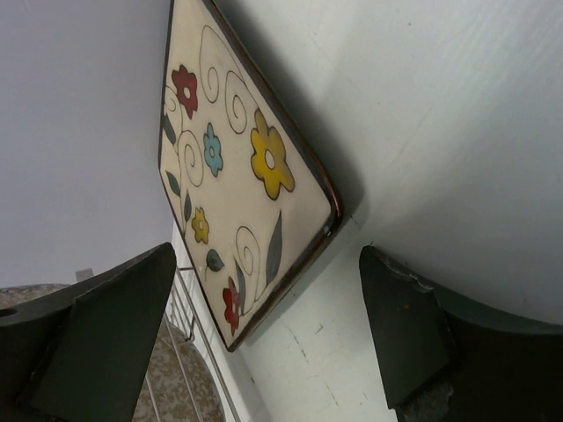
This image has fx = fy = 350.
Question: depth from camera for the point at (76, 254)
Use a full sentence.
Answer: Measured from the camera, the point at (76, 254) is 423 mm away.

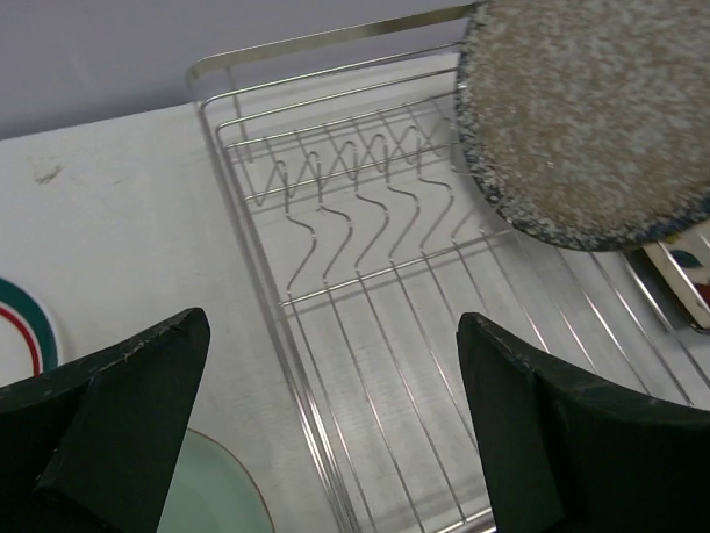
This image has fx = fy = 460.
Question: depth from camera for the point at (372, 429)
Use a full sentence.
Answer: Measured from the camera, the point at (372, 429) is 355 mm away.

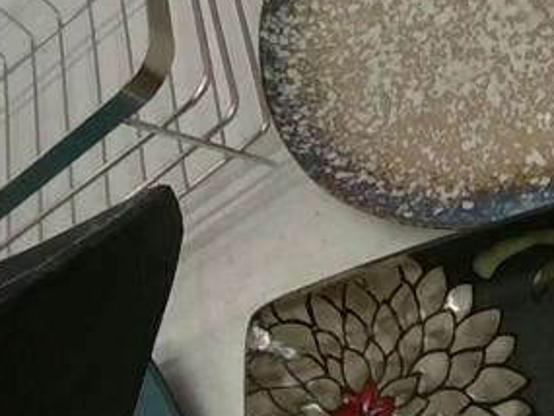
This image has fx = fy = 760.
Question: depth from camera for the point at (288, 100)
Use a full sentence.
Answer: Measured from the camera, the point at (288, 100) is 395 mm away.

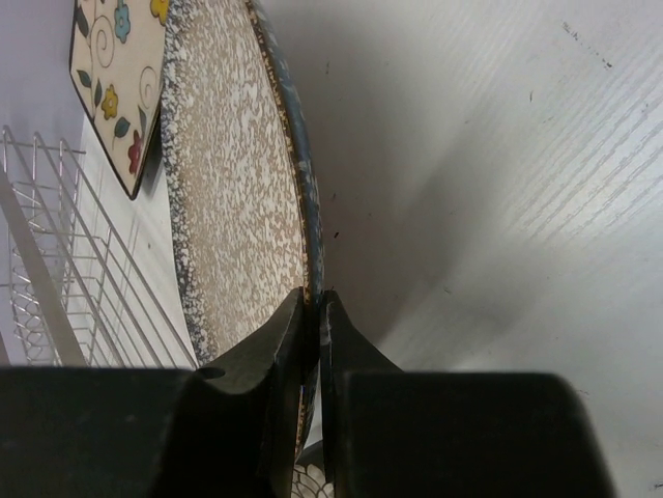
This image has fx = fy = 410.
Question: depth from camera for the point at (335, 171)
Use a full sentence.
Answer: Measured from the camera, the point at (335, 171) is 228 mm away.

